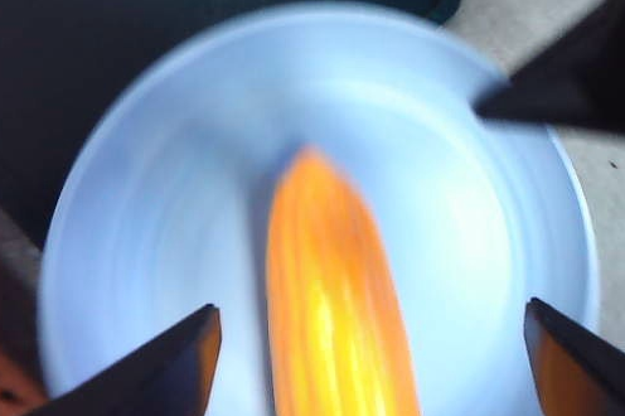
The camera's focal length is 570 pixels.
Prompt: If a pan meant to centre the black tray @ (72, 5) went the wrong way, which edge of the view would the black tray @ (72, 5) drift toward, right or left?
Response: left

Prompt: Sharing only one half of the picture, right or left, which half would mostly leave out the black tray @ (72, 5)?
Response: right

